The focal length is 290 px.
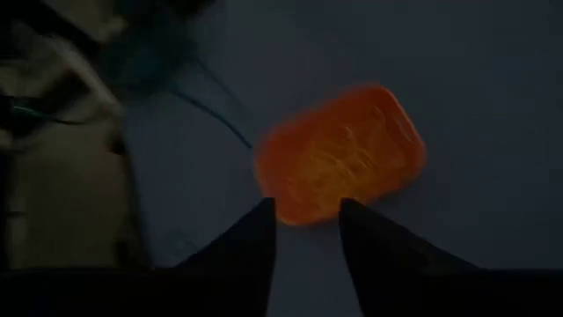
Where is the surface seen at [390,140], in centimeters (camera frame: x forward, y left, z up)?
(31.0, -11.5, 2.2)

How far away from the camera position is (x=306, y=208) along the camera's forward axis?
0.32 meters

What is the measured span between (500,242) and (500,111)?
5.22 inches

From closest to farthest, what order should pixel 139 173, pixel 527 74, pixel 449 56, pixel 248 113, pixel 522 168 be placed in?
pixel 522 168, pixel 527 74, pixel 449 56, pixel 248 113, pixel 139 173

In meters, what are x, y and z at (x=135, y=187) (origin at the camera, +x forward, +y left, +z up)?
(0.446, 0.234, -0.042)

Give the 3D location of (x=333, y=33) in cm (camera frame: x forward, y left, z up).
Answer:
(39.9, -6.9, 17.8)

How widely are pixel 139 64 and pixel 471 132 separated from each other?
1.658ft

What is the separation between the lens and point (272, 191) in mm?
303

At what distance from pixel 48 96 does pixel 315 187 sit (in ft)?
2.05

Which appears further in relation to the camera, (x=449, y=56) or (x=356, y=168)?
(x=449, y=56)

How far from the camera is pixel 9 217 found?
190.2 cm

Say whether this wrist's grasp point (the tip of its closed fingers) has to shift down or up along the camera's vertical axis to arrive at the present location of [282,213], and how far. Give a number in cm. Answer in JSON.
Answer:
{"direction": "down", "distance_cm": 3.5}

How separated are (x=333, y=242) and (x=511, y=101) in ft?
0.77

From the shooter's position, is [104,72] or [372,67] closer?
[372,67]

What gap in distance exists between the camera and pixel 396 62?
35.1 cm

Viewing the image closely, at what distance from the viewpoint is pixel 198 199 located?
1.294 feet

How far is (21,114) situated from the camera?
0.58 meters

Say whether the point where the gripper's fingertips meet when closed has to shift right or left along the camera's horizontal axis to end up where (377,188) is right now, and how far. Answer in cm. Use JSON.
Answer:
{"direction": "right", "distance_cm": 8.4}

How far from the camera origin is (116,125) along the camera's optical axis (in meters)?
0.51

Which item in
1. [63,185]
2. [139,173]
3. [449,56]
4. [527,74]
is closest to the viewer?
[527,74]

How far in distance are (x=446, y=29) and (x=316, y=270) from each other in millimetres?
323

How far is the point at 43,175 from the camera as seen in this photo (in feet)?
6.49

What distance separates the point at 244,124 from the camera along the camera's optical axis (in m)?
0.41

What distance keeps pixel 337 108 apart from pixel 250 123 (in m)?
0.14

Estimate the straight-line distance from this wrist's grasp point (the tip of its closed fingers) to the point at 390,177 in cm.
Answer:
21.0

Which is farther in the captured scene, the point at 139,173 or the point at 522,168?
the point at 139,173

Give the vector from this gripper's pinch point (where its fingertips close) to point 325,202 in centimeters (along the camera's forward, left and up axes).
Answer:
(19.8, -3.4, -2.6)
